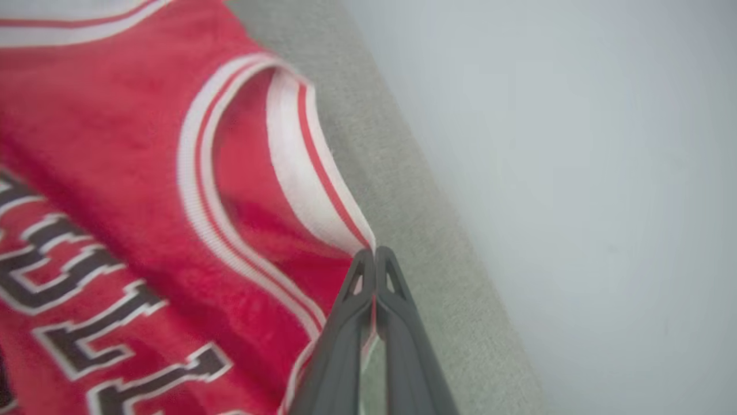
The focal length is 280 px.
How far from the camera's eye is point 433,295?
0.634ft

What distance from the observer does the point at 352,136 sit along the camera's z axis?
199 millimetres

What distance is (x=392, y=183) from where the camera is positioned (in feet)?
0.66

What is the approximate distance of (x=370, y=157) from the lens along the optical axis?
0.20 meters

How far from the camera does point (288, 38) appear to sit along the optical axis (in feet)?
0.64

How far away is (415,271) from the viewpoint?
7.56 inches

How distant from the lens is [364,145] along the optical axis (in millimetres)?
201

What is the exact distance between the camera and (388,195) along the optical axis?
0.20 meters

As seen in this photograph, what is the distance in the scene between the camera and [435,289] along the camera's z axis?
0.20 meters
